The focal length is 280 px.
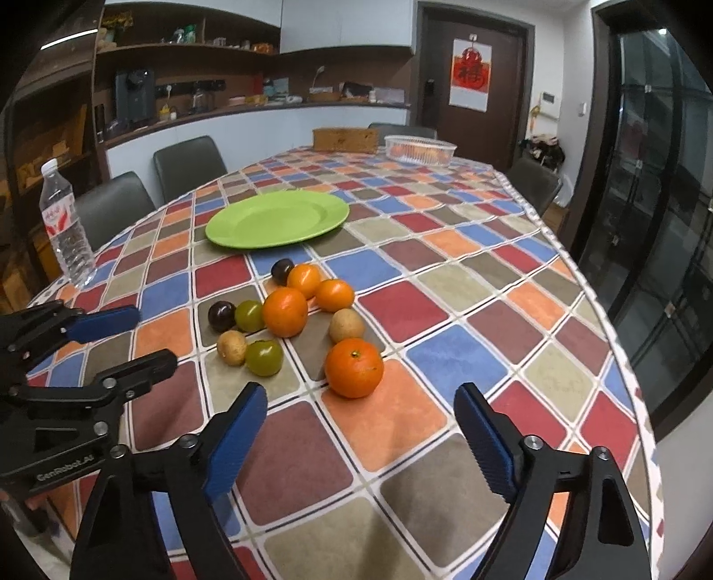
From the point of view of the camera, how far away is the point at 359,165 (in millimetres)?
747

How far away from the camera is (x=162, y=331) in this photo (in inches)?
8.65

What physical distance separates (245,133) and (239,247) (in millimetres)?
1510

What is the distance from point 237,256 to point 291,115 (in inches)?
79.88

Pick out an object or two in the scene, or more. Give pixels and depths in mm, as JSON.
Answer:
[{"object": "orange", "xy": [353, 367], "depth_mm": 171}]

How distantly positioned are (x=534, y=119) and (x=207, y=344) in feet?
8.375

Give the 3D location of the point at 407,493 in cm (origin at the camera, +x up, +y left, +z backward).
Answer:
(-10.9, -2.8, -13.3)

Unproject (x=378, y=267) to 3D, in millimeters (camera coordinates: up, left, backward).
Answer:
(46, -20, -311)

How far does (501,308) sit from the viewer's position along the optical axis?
0.868 feet

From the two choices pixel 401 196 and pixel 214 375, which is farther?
pixel 401 196

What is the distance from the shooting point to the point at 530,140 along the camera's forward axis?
154.9cm

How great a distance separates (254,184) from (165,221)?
0.243 meters

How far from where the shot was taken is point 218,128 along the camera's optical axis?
1095 millimetres

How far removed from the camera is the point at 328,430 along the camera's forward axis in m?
0.165

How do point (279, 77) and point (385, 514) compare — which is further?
point (279, 77)

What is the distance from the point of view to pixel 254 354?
0.184 m

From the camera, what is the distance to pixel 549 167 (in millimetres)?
1521
